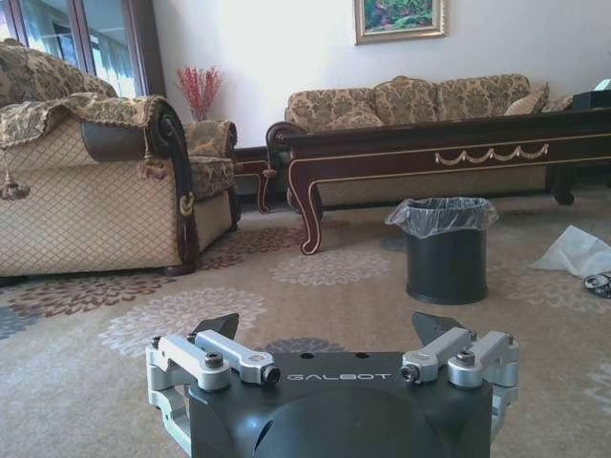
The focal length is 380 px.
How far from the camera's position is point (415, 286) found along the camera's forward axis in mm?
1074

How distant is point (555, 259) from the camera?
1.19 meters

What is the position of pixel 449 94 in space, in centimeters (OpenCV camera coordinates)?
(119.6, -117.6, 316.3)

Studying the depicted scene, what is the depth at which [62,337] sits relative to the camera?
100.7cm

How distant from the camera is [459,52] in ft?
11.06

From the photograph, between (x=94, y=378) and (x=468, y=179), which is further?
(x=468, y=179)

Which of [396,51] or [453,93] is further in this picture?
[396,51]

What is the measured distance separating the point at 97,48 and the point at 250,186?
1716 millimetres

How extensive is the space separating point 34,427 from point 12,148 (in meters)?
0.99

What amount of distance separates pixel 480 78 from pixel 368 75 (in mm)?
952

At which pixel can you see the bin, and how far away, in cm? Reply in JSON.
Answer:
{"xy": [445, 250], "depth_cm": 98.4}

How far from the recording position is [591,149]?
1.52 metres

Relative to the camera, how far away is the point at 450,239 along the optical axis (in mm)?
973

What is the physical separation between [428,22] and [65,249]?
3.37m

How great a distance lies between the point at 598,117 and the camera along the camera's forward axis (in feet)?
4.83

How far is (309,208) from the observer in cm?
160.9

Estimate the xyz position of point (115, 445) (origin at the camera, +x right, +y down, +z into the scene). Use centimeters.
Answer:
(-30.5, 33.6, 59.5)

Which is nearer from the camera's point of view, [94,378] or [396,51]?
[94,378]
